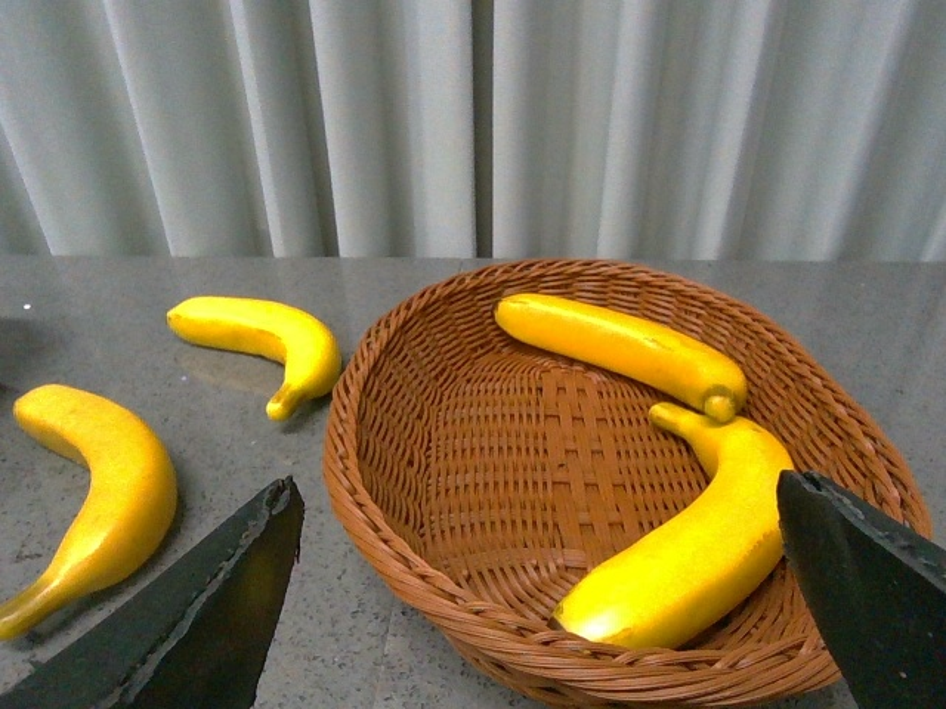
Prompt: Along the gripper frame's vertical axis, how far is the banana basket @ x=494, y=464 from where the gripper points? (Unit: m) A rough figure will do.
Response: 0.15 down

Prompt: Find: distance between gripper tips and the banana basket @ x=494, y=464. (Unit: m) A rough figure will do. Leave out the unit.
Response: 0.23

